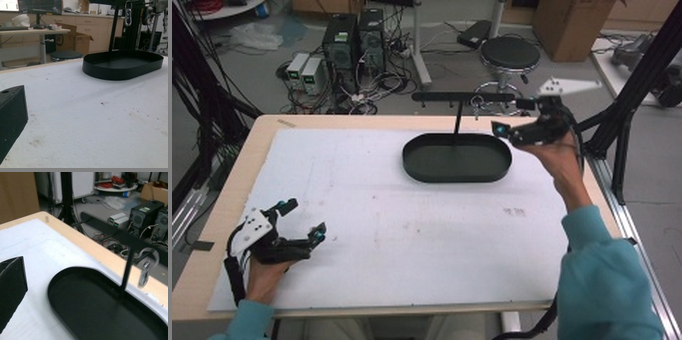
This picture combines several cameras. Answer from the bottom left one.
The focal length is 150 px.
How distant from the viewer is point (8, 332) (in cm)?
30.5

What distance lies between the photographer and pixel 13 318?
329 millimetres

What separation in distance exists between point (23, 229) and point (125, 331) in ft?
1.693

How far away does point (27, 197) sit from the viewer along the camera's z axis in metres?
1.951

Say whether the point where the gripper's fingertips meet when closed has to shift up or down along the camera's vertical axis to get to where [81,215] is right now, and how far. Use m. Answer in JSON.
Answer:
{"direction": "up", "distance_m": 0.086}

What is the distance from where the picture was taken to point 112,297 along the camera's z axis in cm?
37.3

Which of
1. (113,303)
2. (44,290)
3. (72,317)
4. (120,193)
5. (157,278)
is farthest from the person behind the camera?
(120,193)

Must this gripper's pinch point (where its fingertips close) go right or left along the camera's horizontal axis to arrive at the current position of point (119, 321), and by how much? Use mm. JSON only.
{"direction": "right", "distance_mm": 70}

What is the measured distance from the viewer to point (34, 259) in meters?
0.475

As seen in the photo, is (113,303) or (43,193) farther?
(43,193)

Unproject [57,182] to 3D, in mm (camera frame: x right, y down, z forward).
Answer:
(-332, -931, 1905)

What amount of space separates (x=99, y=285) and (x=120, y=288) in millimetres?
73

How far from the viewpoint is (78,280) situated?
41.4 cm

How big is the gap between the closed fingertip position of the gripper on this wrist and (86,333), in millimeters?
247

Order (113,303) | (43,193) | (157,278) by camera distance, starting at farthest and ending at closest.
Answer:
(43,193) > (157,278) > (113,303)

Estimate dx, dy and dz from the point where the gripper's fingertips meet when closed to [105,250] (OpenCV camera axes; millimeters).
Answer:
(68, -25, 430)

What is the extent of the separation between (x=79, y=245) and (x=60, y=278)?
189 mm

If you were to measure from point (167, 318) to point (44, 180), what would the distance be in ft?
7.736

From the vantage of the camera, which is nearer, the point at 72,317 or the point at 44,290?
the point at 72,317

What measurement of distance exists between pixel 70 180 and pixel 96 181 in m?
1.608

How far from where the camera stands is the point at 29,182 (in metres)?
1.886

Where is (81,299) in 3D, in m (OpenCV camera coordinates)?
(-0.006, 0.106, 0.368)

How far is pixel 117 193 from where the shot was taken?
9.628 ft

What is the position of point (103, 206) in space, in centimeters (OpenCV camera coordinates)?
(33.2, -82.4, 254.4)

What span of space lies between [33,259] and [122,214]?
64.33 inches

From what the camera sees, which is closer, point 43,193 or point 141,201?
point 43,193

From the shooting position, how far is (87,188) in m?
2.525
